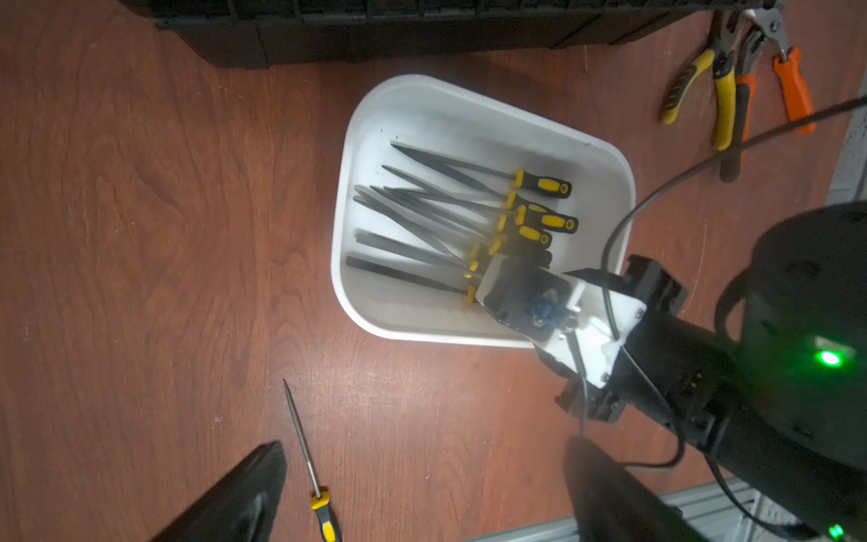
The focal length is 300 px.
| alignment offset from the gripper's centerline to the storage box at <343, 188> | left: 5.3 cm, then up: 4.9 cm |
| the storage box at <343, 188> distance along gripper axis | 13.3 cm |
